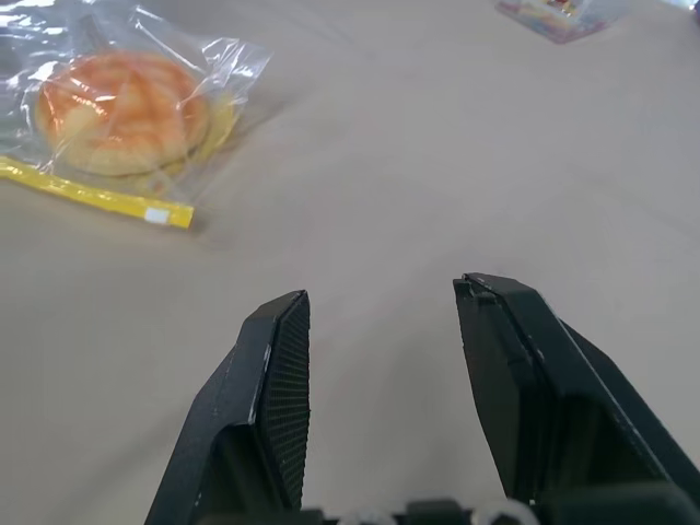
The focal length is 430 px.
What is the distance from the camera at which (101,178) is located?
0.743 ft

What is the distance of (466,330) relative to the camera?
0.090 metres

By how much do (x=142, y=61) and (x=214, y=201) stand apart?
0.100 meters

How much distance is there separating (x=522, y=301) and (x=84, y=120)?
0.814ft

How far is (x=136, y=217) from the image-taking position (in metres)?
0.216

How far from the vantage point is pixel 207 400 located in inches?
2.56

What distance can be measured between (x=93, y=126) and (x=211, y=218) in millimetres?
86

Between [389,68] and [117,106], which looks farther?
[389,68]

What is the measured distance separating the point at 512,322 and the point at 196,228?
0.181 m

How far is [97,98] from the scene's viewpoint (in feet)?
0.772

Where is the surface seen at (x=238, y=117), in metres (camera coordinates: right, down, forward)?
(-0.067, -0.090, 0.270)

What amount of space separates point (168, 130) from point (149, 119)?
0.037ft

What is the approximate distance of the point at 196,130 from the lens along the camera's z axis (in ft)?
0.815

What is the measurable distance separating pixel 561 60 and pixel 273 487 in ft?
1.435

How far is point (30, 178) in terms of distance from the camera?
0.711 feet

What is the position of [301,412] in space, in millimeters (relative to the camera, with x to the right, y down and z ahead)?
(-8, 28, 80)

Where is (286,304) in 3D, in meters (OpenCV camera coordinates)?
(-0.012, 0.009, 0.087)

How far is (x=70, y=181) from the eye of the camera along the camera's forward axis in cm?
22.0

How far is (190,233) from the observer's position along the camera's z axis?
21.5cm
